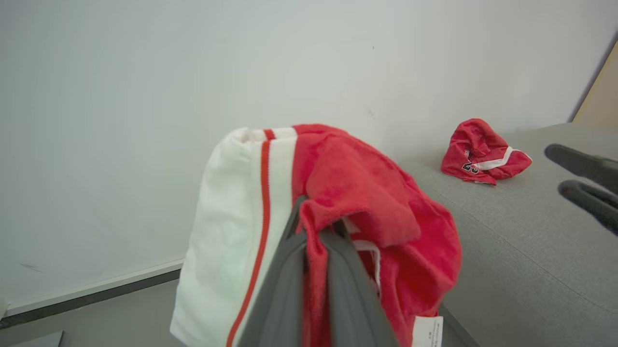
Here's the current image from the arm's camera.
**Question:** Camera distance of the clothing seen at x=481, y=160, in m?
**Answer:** The range from the camera to the clothing seen at x=481, y=160 is 0.530 meters.

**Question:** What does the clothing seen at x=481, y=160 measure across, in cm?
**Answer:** The clothing seen at x=481, y=160 has a width of 14.4 centimeters.

